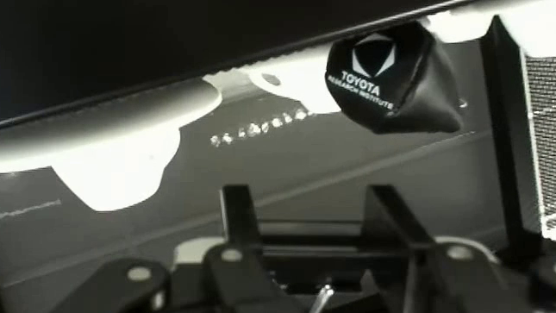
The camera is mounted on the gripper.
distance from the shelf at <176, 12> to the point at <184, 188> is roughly 36.4 centimeters
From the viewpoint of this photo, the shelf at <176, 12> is 21.4 centimeters away.
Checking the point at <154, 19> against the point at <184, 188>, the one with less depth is the point at <154, 19>.
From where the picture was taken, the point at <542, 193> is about 67.9 centimeters away.
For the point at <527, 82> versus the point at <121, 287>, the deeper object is the point at <527, 82>.
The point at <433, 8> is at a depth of 24.6 centimeters.
